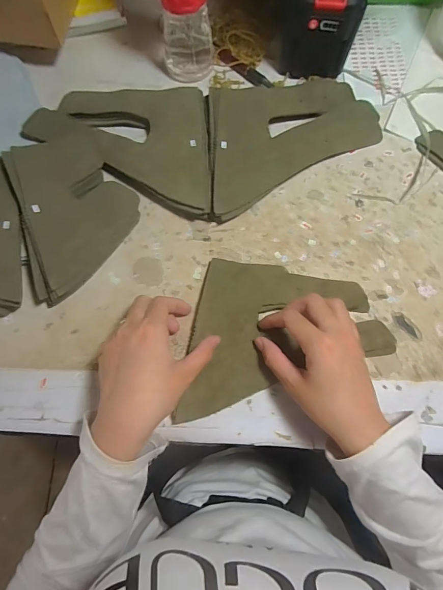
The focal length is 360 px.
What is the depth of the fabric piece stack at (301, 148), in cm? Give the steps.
Edges: (210, 139), (381, 139)
True span ≈ 18.9 cm
Span in the image = 381 - 210 = 171 px
Distance from the camera = focal length * true span / span in the image = 360 * 18.9 / 171 = 39.8 cm
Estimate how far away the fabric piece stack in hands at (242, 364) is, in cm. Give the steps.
Edges: (171, 417), (396, 341)
True span ≈ 22.6 cm
Span in the image = sqrt((396 - 171)^2 + (417 - 341)^2) = 237 px
Distance from the camera = focal length * true span / span in the image = 360 * 22.6 / 237 = 34.3 cm
